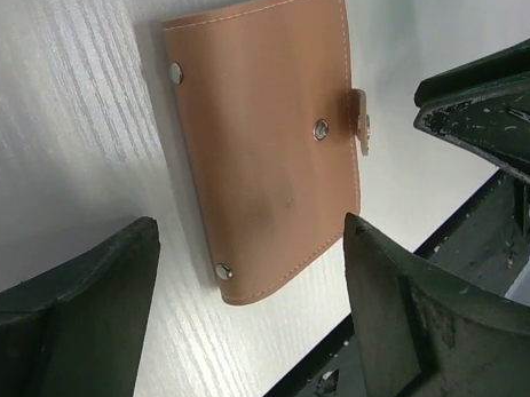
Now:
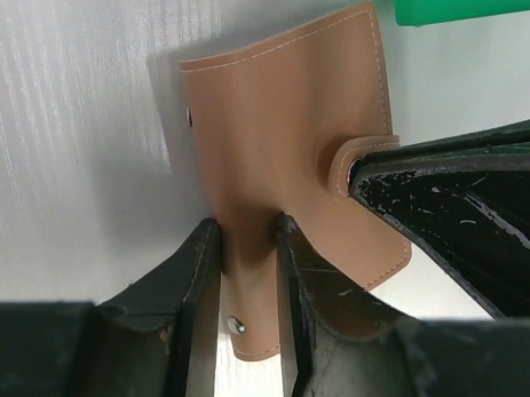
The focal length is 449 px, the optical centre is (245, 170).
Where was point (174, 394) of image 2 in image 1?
on the gripper
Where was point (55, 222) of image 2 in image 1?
[143, 149]
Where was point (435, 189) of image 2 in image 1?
moved
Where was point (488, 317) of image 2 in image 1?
on the gripper
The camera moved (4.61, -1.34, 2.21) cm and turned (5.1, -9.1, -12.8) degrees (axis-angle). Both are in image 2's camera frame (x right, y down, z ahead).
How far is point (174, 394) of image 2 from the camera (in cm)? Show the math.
In image 1: it moves with the camera, so can't triangulate
Estimated depth ~ 6.1 cm
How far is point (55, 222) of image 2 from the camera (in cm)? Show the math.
In image 1: (143, 149)
Lens distortion: small
Corrected for the turn = (143, 149) rotated by (-5.1, 9.1, 12.8) degrees = (218, 175)
Disparity in x = 218 - 55 = 163 px
Pixels from centre = 218 - 245 = -27 px
Depth = (focal length * move right - pixels from centre * move ahead) / disparity = (449 * 4.61 - (-27) * 2.21) / 163 = (2069.89 - (-59.67)) / 163 = 2129.56 / 163 = 13.1 cm
